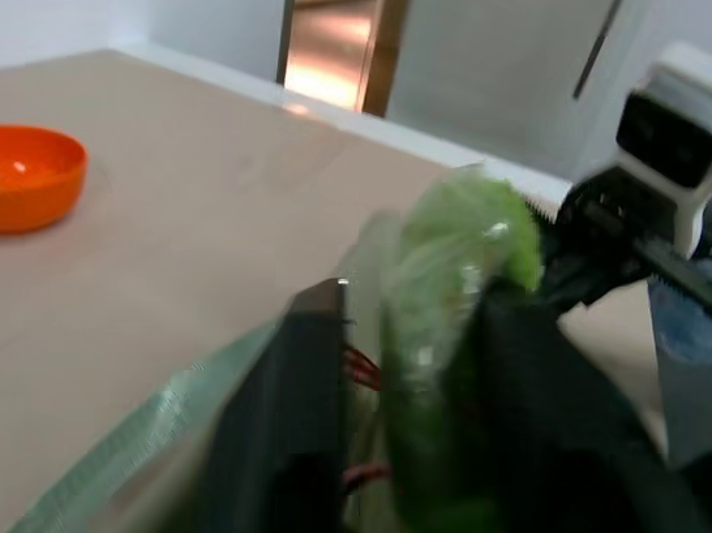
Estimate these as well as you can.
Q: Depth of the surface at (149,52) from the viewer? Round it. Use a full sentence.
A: The distance between the lens and the surface at (149,52) is 83 centimetres.
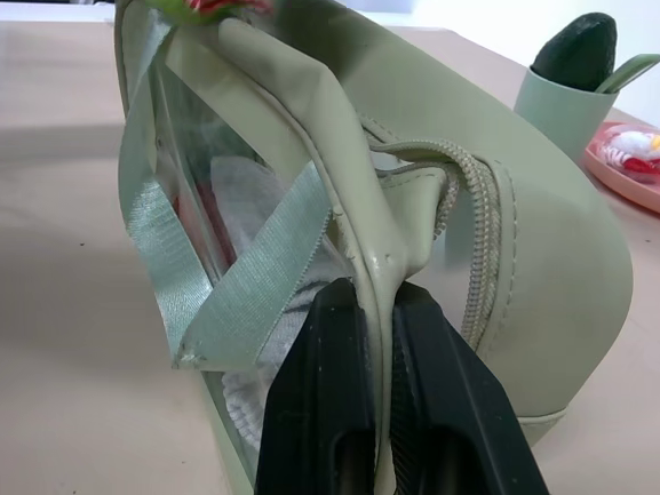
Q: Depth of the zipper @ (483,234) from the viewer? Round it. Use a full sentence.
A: The distance between the lens and the zipper @ (483,234) is 9 centimetres.
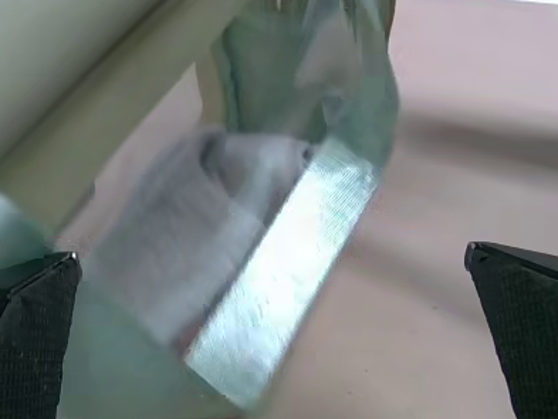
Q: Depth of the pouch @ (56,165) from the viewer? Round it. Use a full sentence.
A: The distance between the lens and the pouch @ (56,165) is 10 centimetres.
